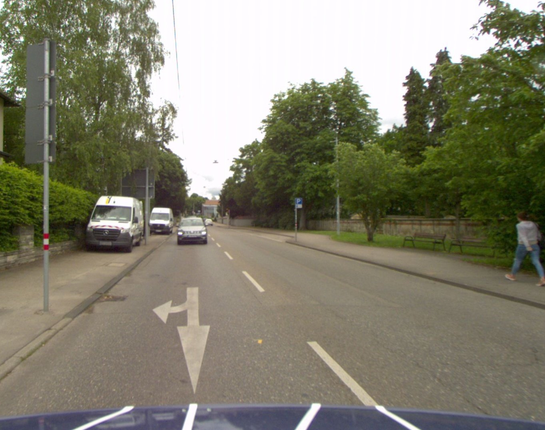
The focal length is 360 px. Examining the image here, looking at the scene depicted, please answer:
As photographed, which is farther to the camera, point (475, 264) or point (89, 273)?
point (475, 264)

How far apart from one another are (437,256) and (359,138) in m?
23.8

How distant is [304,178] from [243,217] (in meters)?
37.9

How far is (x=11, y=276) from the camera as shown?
27.7 ft

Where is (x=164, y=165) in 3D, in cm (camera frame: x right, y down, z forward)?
(-1861, -846, 5936)

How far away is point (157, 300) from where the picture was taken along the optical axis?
23.5 feet

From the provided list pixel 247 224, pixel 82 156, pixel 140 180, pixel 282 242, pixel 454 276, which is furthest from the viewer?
pixel 247 224

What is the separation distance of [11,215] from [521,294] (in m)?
13.0

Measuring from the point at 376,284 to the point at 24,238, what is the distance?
1062 centimetres

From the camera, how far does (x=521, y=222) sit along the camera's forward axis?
38.2 feet

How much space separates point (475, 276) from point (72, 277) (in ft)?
40.5

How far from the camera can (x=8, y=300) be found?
6225 millimetres

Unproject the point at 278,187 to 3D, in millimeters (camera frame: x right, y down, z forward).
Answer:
(143, -3139, 42410)

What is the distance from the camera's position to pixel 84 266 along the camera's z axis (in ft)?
36.2

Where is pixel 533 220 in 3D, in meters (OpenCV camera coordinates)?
(6.78, 0.17, 11.64)

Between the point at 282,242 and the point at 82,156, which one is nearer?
the point at 82,156

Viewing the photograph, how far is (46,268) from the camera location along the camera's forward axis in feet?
32.9

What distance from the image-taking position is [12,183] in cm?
852

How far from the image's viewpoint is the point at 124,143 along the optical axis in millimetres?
19139

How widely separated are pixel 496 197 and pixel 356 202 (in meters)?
10.4

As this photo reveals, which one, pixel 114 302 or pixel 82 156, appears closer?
pixel 114 302

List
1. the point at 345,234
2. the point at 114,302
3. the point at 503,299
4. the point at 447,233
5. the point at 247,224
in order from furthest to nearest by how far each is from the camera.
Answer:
1. the point at 247,224
2. the point at 345,234
3. the point at 447,233
4. the point at 503,299
5. the point at 114,302

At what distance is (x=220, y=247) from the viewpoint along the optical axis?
22.5 m
